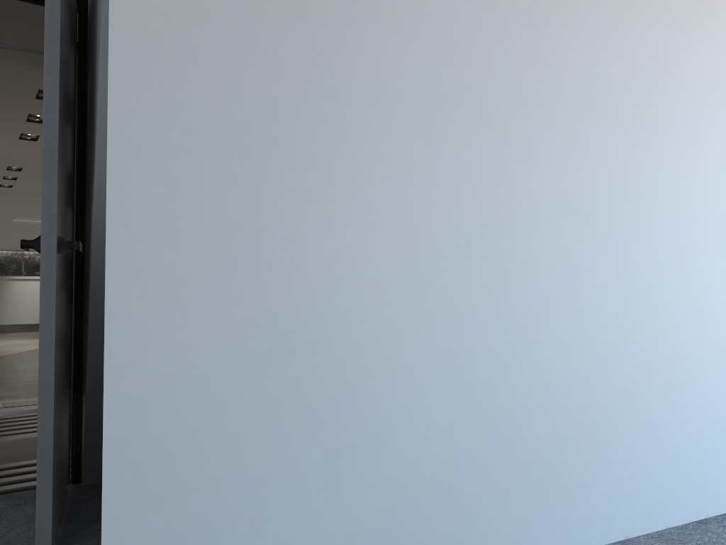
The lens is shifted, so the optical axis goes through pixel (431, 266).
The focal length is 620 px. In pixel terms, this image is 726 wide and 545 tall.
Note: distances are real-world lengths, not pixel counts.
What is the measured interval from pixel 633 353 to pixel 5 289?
39.6 ft

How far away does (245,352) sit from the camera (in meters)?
1.50

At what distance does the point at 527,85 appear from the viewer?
6.31ft

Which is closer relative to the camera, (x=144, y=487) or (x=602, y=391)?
(x=144, y=487)

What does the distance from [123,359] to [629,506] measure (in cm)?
163

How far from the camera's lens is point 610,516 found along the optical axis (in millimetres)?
2037

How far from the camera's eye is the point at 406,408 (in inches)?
66.9

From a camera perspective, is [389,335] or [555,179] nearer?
[389,335]

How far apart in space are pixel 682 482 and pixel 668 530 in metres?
0.17

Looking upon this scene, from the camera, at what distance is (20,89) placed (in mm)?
5298

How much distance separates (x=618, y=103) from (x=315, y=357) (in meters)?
1.32

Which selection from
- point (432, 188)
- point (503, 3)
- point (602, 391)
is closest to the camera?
point (432, 188)

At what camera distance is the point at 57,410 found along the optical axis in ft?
6.34

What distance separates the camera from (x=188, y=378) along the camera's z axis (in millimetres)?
1440

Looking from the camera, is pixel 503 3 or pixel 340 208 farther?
pixel 503 3

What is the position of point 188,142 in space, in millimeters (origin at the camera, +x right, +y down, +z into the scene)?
(-567, -287, 1454)

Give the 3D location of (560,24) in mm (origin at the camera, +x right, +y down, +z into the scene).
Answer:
(413, -772, 1994)

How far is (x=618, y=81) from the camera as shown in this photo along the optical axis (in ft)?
6.91

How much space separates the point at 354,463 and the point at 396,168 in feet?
2.60

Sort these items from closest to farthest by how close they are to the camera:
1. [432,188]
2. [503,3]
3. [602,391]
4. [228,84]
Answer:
[228,84], [432,188], [503,3], [602,391]

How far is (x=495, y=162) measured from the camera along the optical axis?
1.86 m

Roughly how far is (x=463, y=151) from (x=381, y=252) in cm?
40

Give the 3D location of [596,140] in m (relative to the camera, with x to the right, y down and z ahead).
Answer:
(0.54, -0.41, 2.05)
